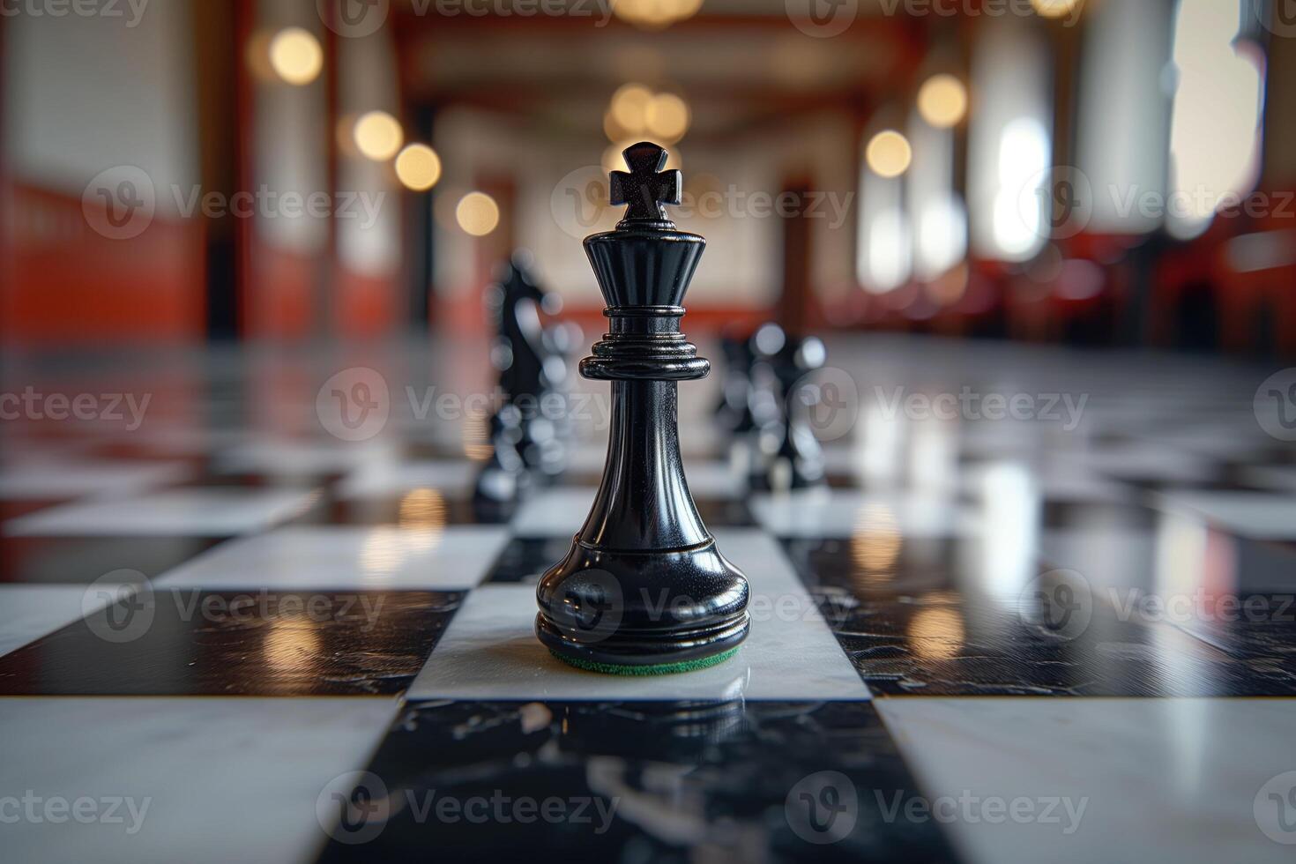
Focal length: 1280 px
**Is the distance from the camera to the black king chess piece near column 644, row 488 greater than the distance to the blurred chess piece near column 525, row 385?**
no

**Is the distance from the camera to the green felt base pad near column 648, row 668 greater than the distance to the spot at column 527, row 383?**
no

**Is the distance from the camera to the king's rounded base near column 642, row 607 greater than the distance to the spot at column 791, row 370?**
no

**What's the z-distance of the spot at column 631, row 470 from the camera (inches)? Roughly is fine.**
Somewhere near 9 in.

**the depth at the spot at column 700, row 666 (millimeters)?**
I'd estimate 227 mm.

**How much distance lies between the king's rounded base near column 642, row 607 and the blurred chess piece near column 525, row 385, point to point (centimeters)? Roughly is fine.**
I'd say 23 cm.

